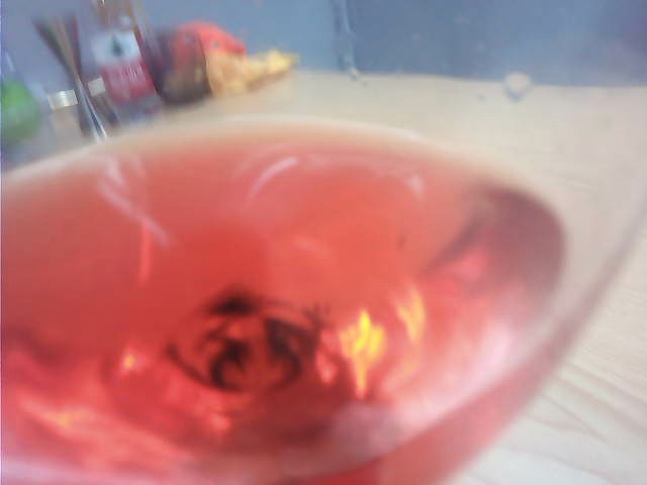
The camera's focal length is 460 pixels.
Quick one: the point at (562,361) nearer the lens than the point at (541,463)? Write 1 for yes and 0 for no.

0

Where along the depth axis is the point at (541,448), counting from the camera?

Around 6.6 inches.

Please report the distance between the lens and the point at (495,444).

Its depth is about 6.8 inches.

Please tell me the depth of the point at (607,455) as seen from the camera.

The point at (607,455) sits about 6.3 inches away.

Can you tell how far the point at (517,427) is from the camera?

The camera is 7.0 inches from the point at (517,427).

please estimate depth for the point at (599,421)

It's about 6.8 inches away.

